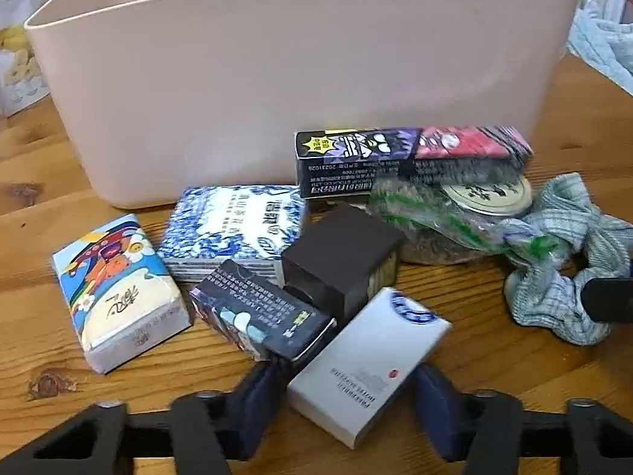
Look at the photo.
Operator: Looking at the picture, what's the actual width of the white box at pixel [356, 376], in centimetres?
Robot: It's about 2.8 cm across.
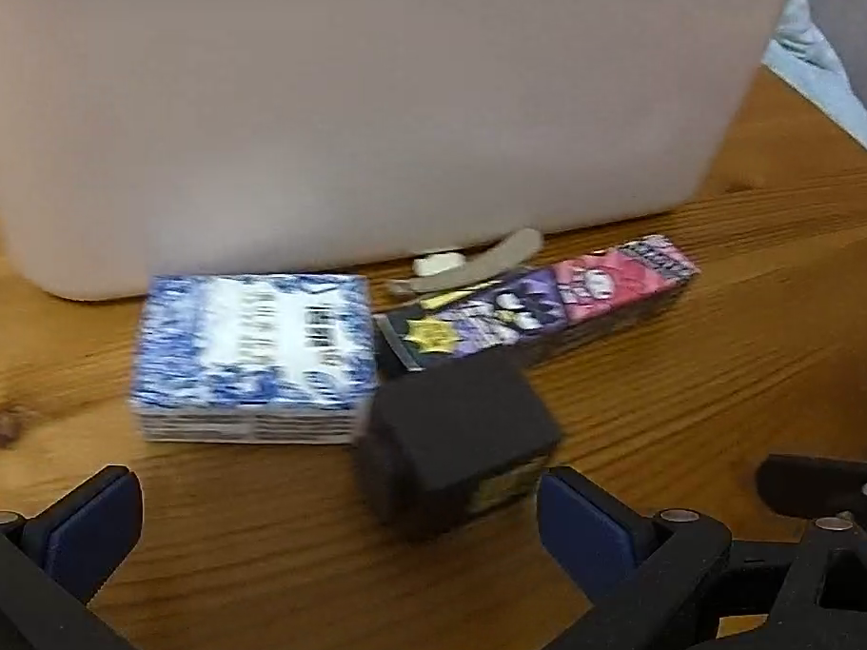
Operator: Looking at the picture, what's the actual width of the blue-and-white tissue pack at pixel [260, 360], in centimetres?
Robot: It's about 6.4 cm across.
